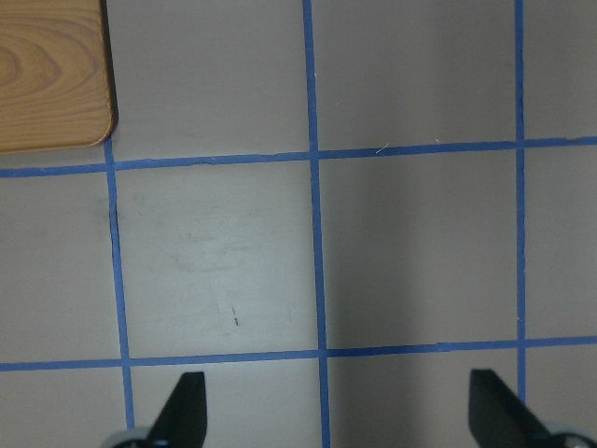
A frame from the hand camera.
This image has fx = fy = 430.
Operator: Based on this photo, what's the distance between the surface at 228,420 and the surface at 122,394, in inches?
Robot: 5.3in
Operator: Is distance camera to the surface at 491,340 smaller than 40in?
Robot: Yes
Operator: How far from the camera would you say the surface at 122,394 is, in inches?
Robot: 21.0in
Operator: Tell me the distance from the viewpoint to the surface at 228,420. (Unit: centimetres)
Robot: 53.5cm
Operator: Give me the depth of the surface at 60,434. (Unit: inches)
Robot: 21.2in
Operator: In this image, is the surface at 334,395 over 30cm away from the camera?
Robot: Yes
